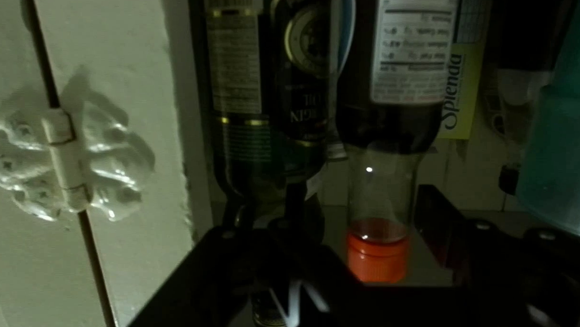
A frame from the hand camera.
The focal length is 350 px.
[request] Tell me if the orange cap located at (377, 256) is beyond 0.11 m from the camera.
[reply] yes
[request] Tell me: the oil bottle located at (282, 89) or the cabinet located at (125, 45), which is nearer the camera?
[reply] the cabinet
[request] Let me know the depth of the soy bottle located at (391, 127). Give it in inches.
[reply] 5.8 in
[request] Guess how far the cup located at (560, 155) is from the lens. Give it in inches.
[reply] 6.9 in
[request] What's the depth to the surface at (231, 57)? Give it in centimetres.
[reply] 16.4 cm
